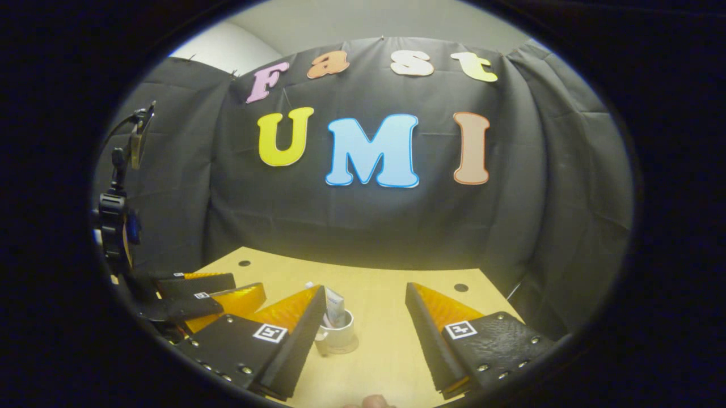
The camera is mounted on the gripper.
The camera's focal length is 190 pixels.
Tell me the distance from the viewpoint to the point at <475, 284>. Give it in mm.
Approximately 514 millimetres
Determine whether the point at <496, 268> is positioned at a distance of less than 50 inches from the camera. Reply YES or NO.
YES
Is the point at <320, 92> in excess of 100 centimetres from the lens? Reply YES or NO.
NO
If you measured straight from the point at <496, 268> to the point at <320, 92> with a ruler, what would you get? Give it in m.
Approximately 1.171 metres
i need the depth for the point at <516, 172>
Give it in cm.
Approximately 50.4 centimetres
